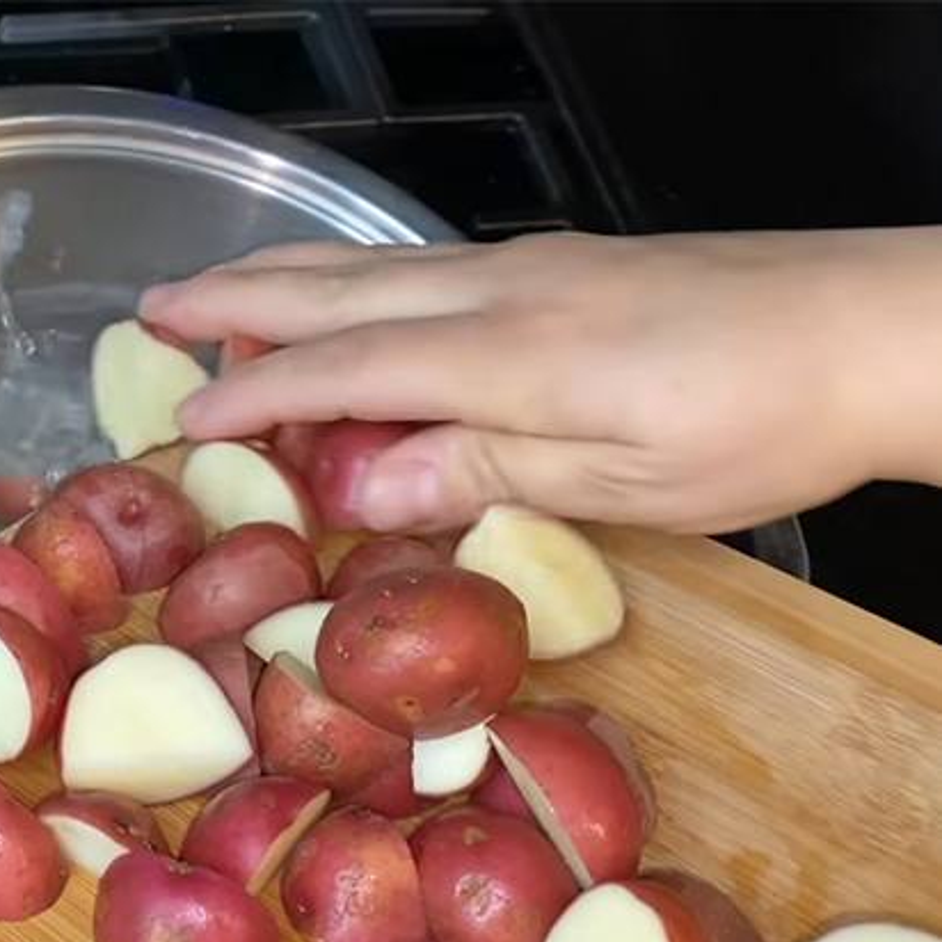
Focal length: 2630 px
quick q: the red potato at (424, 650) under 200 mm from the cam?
No

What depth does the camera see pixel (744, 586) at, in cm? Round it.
66

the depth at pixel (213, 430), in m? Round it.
0.67

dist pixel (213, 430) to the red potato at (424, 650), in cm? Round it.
10

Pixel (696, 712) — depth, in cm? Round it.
64

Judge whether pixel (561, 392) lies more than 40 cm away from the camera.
Yes

